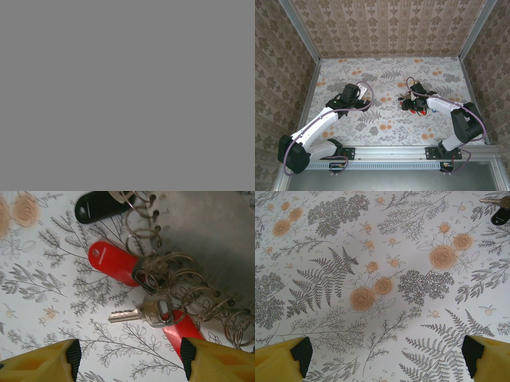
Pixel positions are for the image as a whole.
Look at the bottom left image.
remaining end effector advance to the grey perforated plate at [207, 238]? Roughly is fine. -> About 3 cm
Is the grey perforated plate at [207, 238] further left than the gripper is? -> No
